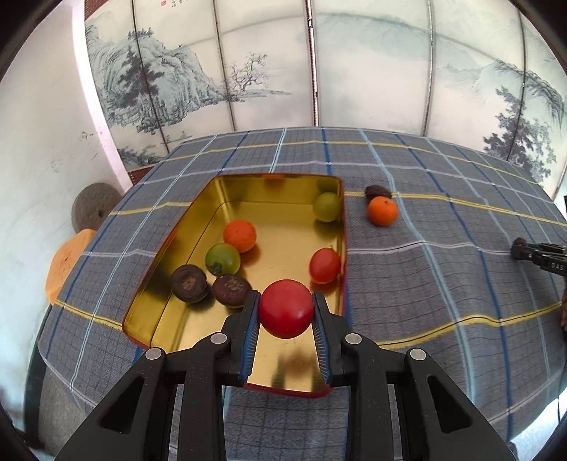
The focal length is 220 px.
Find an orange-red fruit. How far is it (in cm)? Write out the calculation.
Position in the image: (239, 234)
Opposite edges: (227, 224), (254, 244)
Size in pixels = √((254 - 227)² + (244 - 224)²) = 34 px
Physical size ≈ 3.8 cm
Depth = focal length · physical size / size in pixels = 220 · 3.8 / 34 = 24.6 cm
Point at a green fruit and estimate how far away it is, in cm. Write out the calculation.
Position in the image: (223, 258)
Opposite edges: (205, 261), (240, 257)
Size in pixels = √((240 - 205)² + (261 - 257)²) = 35 px
Physical size ≈ 3.6 cm
Depth = focal length · physical size / size in pixels = 220 · 3.6 / 35 = 22.6 cm
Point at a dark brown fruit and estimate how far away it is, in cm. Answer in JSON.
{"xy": [231, 290], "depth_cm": 18.7}
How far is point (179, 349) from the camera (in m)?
0.17
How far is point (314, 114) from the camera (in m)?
0.81
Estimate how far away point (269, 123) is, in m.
0.95
